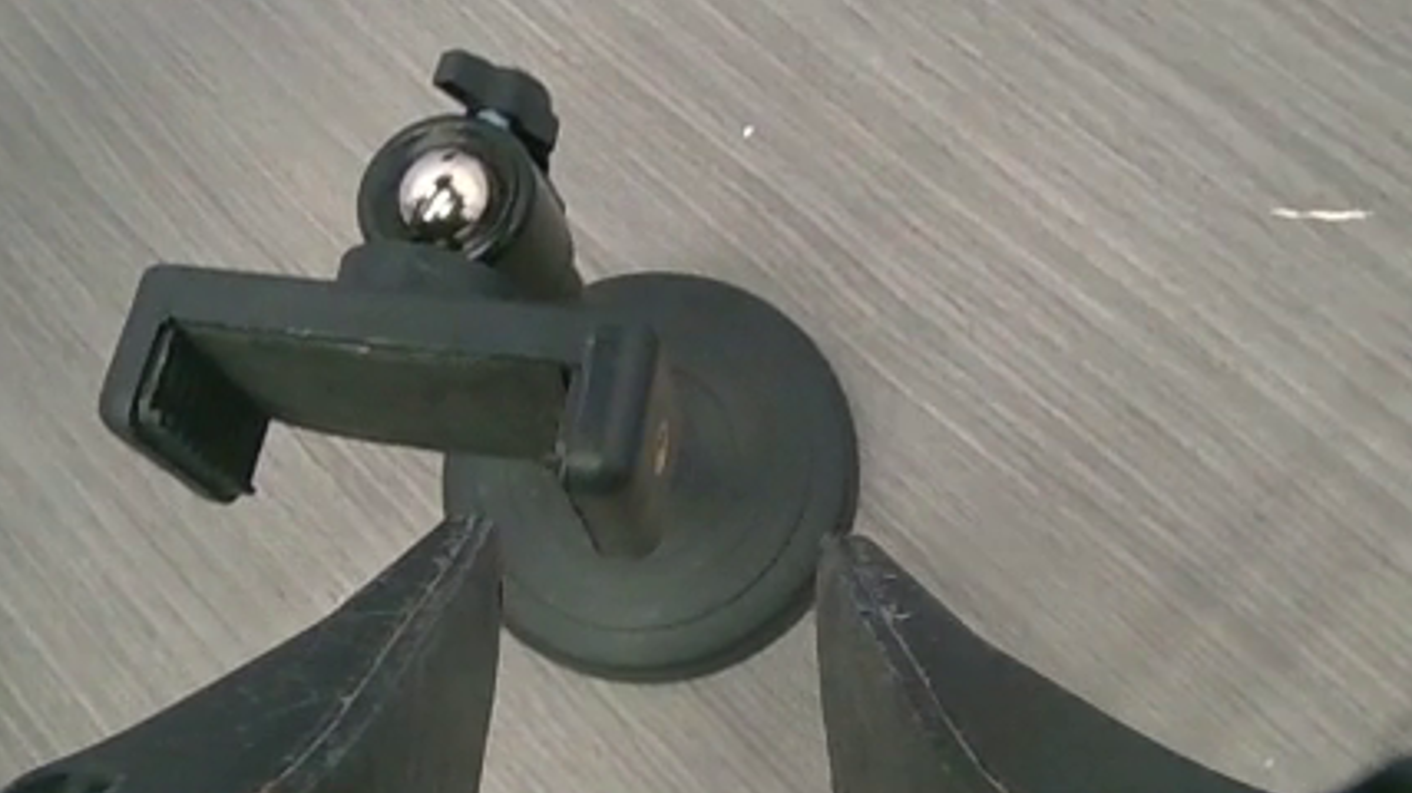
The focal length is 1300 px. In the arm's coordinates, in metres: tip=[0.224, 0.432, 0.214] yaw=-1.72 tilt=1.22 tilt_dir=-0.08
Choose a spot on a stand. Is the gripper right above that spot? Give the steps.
Stand: pixel (573, 447)
Going straight down, the gripper lands at: (789, 737)
Error right in the picture ≈ -0.010 m
Error up in the picture ≈ 0.016 m
Picture right, in the arm's axes = (cos(yaw), sin(yaw)) = (cos(-1.72), sin(-1.72)) = (-0.149, -0.989)
Picture up, in the arm's axes = (-sin(yaw), cos(yaw)) = (0.989, -0.149)
Move = error right × picture right + error up × picture up = -0.010 × (-0.149, -0.989) + 0.016 × (0.989, -0.149) = (0.017, 0.008) m
Target = tip + move = (0.224, 0.432) + (0.017, 0.008) = (0.241, 0.440) m
Distance to move = √(0.017² + 0.008²) = 0.019 m
Lined up (within 0.02 m)? 0.019 < 0.02, so yes
